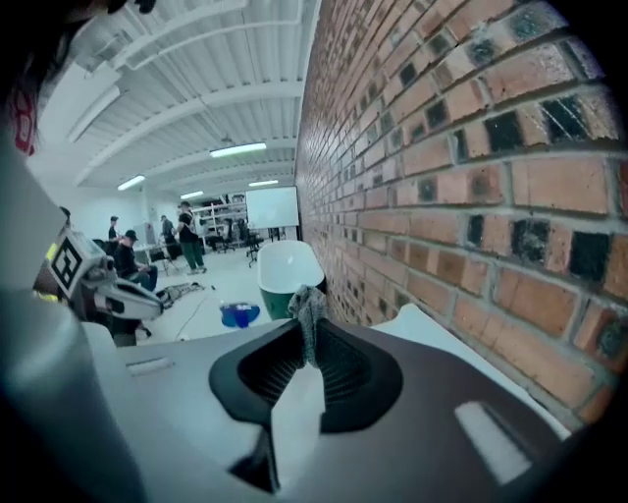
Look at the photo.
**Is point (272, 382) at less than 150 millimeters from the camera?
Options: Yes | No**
Yes

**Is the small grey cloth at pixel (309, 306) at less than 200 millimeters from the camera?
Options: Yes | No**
Yes

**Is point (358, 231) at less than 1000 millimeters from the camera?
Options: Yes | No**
Yes

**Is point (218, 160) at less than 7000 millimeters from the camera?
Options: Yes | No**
Yes

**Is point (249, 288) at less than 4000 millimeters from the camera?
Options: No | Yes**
Yes

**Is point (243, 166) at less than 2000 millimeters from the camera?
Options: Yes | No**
No

